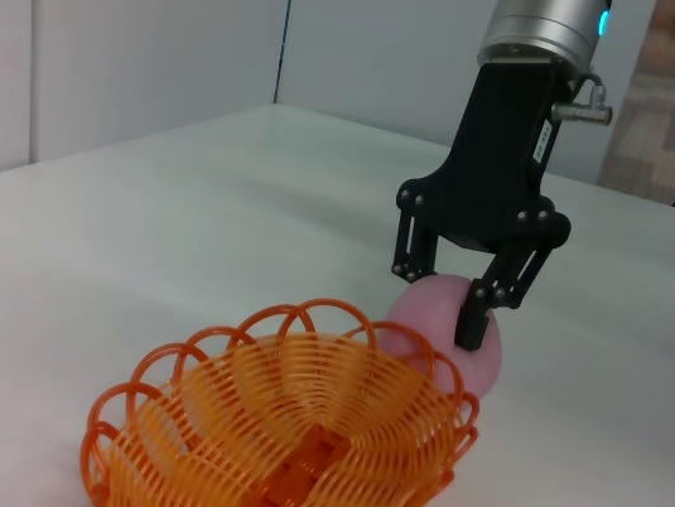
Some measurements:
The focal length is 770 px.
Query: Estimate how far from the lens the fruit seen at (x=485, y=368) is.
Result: 346 millimetres.
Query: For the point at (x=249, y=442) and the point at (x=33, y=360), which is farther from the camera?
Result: The point at (x=33, y=360).
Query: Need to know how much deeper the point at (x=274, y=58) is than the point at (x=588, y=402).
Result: 447 millimetres.
